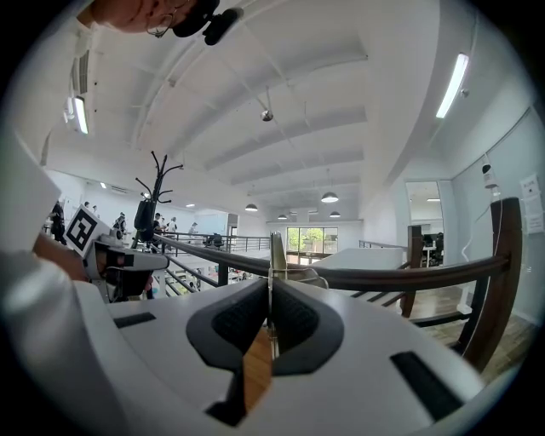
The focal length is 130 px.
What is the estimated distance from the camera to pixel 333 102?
1.95m

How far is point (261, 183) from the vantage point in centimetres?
538.2

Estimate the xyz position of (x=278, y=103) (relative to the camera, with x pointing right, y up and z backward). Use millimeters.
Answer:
(89, 2308, -2145)

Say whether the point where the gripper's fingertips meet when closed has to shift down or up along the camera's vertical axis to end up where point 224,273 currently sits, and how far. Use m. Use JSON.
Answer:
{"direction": "down", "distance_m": 0.326}

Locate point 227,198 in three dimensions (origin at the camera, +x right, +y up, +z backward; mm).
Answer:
(-2076, 763, -5600)

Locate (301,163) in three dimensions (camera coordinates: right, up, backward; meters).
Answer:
(0.912, 1.758, -4.066)

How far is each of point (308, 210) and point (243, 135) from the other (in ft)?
14.29

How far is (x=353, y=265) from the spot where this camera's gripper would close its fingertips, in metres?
1.96

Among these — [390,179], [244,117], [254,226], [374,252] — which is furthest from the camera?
[254,226]

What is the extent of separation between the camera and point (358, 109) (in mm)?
1937

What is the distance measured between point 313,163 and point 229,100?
2.96 meters

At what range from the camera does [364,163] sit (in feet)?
10.63

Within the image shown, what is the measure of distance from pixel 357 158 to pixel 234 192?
5017 mm

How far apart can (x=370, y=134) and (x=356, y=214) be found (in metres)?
4.01

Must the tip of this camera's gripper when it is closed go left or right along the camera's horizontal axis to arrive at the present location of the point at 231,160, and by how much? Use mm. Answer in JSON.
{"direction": "left", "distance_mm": 1438}

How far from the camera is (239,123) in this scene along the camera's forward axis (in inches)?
105.66

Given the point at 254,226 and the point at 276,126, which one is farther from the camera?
the point at 254,226

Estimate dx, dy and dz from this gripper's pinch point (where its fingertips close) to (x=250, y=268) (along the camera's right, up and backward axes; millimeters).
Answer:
(-117, -234, -554)

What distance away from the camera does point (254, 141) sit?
333.8cm

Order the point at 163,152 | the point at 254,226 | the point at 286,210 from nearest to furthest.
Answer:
1. the point at 163,152
2. the point at 254,226
3. the point at 286,210

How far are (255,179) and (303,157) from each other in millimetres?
1972

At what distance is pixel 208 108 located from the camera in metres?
2.14

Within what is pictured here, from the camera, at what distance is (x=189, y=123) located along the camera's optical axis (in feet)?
8.08

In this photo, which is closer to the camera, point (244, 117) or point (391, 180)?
point (391, 180)

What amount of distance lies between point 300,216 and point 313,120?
441.7 centimetres

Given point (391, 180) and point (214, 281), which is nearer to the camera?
point (214, 281)

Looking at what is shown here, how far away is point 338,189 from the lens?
4927 millimetres
